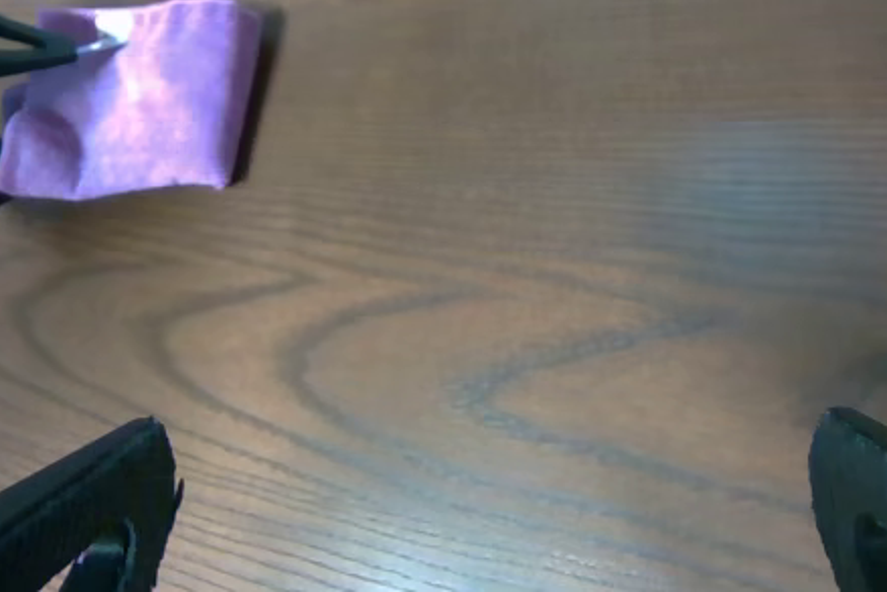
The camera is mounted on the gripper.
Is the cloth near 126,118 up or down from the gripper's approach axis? down
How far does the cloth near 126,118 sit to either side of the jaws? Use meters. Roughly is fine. left 0.20
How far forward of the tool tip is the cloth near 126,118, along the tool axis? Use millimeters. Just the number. 292
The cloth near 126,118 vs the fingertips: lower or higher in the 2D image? higher
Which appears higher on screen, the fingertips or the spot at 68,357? the spot at 68,357
